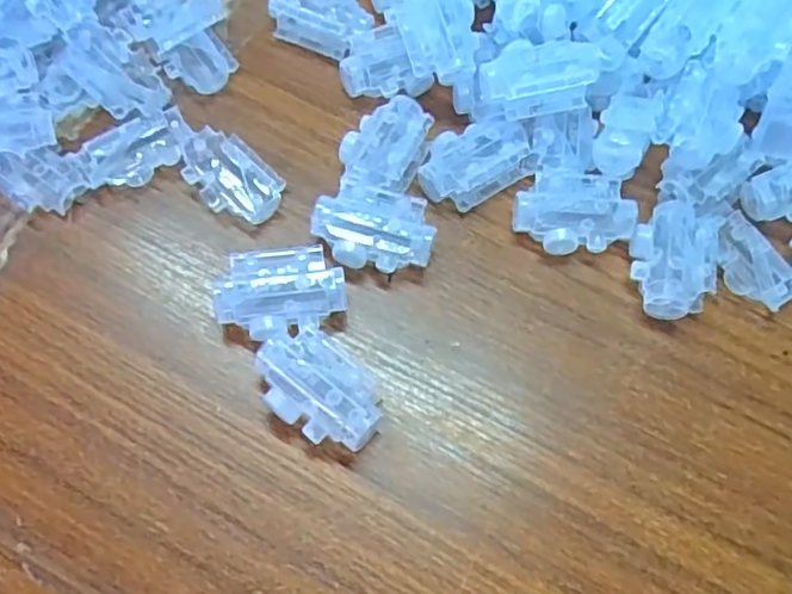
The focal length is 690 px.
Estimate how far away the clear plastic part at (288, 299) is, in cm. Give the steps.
Edges: (212, 293), (346, 293)
Real size: about 7.2 cm
Apparent size = 346 - 212 = 134 px
Depth = focal length * real size / apparent size = 690 * 7.2 / 134 = 37.1 cm
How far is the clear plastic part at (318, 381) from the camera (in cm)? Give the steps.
Edges: (267, 339), (368, 441)
Real size: about 7.3 cm
Apparent size = sqrt((368 - 267)^2 + (441 - 339)^2) = 144 px
Depth = focal length * real size / apparent size = 690 * 7.3 / 144 = 35.0 cm
